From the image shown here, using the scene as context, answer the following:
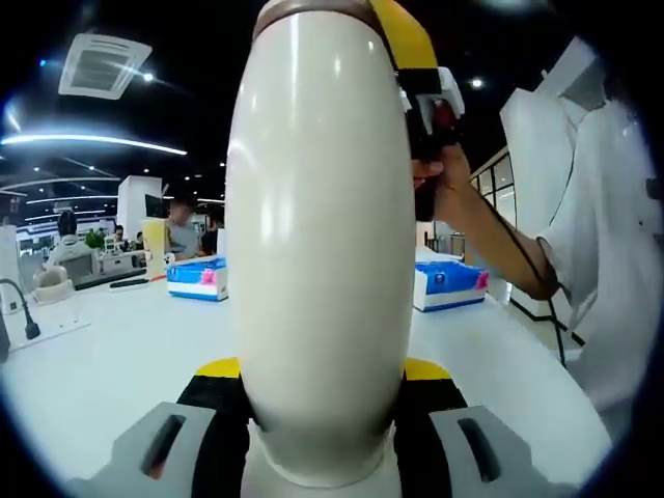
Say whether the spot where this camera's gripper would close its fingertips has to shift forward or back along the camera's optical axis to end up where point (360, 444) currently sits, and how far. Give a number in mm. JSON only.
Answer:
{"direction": "back", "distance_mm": 65}

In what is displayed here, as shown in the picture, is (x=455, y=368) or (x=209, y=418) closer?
(x=209, y=418)

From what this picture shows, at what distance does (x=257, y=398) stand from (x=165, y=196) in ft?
21.06

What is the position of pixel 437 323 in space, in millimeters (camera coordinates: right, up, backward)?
(132, -79, -242)

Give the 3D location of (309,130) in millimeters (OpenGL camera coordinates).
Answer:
(-5, 31, -46)

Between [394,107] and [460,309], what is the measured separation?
30.8 centimetres

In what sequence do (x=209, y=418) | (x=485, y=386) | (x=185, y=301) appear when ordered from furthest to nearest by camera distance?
(x=185, y=301) → (x=485, y=386) → (x=209, y=418)

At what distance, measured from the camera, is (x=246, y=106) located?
53 millimetres

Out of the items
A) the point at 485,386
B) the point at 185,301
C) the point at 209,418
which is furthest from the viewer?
the point at 185,301

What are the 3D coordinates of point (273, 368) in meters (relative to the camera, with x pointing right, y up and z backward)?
(-0.016, -0.031, -0.055)

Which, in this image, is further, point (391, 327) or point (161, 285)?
point (161, 285)

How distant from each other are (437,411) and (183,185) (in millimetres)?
6414

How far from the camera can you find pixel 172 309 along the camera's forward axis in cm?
28.1

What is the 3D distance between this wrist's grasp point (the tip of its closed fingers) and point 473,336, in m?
0.18

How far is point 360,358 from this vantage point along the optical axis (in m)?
0.05

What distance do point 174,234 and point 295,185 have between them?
69.08 inches

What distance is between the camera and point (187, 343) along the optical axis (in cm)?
18.8

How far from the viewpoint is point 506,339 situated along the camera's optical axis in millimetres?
170

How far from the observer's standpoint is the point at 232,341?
0.21 meters

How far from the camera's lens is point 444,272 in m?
0.30

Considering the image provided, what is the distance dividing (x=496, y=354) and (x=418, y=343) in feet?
0.28

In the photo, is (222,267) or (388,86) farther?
(222,267)

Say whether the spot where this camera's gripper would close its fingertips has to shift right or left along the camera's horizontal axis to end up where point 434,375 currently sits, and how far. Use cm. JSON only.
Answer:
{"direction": "right", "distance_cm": 4.9}

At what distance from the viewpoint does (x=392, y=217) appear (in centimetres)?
5.4

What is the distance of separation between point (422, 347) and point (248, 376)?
0.18 m

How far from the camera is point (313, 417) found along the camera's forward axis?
5.4 centimetres

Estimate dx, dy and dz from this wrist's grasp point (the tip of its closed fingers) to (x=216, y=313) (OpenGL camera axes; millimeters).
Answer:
(-162, -29, -157)
